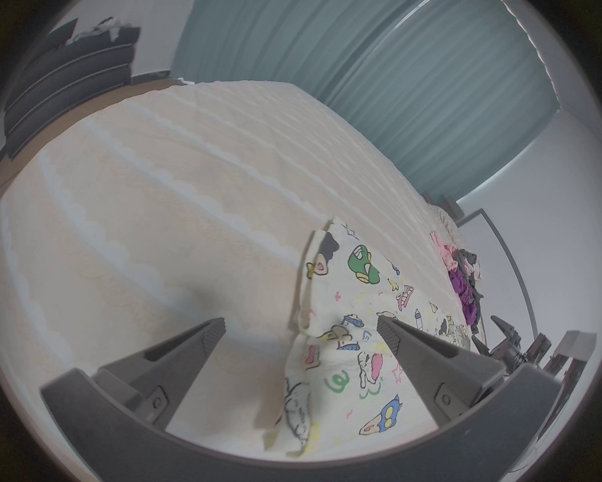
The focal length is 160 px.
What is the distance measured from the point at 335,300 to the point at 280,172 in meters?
0.172

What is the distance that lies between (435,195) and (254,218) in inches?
86.03

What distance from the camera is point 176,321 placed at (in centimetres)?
7.8

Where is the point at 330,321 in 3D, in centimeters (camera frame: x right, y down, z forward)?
(2.3, 6.3, 11.9)

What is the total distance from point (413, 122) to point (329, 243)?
162.2cm

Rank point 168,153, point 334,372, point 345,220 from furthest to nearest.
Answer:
point 345,220 > point 168,153 > point 334,372

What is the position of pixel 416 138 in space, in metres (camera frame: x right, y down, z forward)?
(1.036, -0.918, 1.112)

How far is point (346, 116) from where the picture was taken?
1.132 meters

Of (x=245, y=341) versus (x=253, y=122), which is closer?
(x=245, y=341)

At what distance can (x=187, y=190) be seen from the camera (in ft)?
0.405

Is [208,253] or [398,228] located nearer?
[208,253]

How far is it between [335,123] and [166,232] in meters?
0.792

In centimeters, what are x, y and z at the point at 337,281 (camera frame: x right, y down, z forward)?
(3.3, 3.6, 14.2)

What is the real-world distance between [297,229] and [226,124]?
7.96 inches

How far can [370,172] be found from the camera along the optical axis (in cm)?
46.6

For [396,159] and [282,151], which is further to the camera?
[396,159]

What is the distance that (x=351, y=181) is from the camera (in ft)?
1.091

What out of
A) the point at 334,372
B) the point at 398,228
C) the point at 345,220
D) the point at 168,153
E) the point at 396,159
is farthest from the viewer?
the point at 396,159

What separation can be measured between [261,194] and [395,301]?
220 millimetres

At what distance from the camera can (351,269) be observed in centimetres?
15.9

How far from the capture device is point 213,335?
0.247 ft

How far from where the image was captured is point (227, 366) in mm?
80

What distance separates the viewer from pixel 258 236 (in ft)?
0.465
